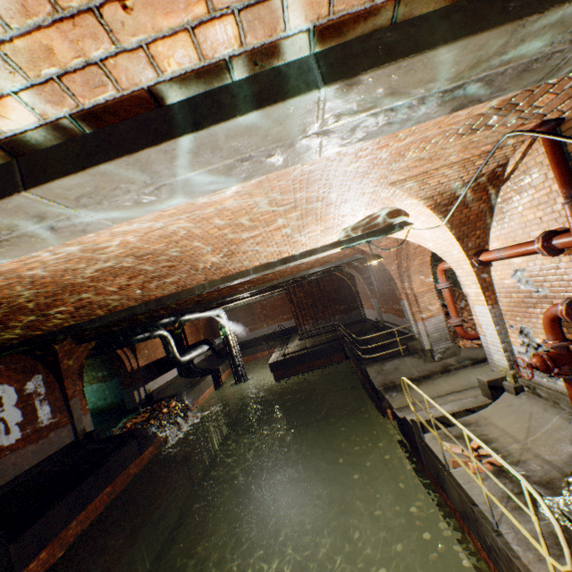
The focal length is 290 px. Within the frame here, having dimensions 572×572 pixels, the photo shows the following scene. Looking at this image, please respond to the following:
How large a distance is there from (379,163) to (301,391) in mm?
17291

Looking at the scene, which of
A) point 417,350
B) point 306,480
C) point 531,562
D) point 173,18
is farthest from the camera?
point 306,480

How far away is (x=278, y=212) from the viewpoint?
3994mm

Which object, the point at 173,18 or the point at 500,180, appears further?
the point at 500,180

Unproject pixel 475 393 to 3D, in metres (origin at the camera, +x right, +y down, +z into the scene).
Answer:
(4.72, 2.68, 7.11)

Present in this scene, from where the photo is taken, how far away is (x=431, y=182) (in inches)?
177

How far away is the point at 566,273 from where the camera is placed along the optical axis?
162 inches

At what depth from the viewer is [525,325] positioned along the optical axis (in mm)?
5246

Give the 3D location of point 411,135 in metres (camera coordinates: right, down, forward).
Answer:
(1.13, -1.36, 2.58)

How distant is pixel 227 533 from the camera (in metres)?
12.1

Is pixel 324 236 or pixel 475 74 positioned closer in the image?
pixel 475 74

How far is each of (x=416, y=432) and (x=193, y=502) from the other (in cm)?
1293

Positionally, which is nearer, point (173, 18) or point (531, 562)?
point (173, 18)

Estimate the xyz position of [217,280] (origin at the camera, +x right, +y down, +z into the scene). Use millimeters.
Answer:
(-1478, -126, 6184)

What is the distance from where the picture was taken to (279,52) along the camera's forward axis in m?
1.05

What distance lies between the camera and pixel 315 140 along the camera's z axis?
1436mm

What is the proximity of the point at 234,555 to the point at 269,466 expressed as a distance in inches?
209

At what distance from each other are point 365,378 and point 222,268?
8960 mm

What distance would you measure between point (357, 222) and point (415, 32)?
4415 mm

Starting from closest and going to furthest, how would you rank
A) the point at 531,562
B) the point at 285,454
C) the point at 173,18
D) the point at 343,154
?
the point at 173,18 → the point at 343,154 → the point at 531,562 → the point at 285,454

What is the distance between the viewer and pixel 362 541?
978 cm

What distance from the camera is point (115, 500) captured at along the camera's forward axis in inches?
379

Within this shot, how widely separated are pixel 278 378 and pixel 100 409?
10.6m
